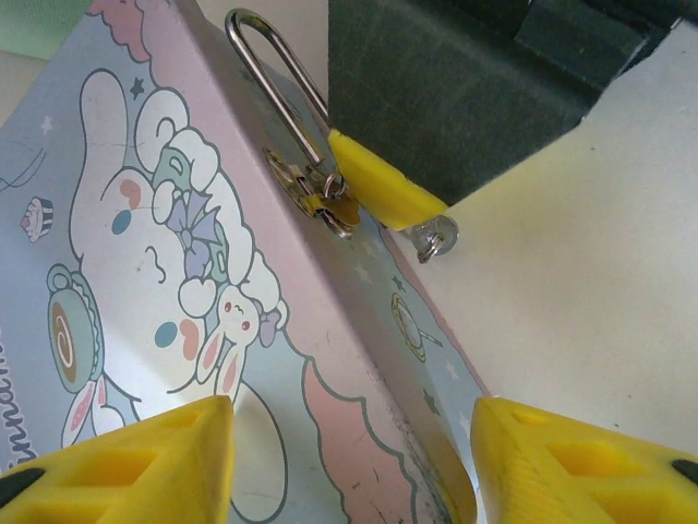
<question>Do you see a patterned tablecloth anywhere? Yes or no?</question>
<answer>no</answer>
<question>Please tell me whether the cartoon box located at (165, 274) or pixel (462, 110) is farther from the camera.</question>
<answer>the cartoon box located at (165, 274)</answer>
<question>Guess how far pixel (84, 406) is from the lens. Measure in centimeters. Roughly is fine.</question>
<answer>11 centimeters</answer>
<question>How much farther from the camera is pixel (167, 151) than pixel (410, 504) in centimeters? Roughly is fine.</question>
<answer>3 centimeters</answer>
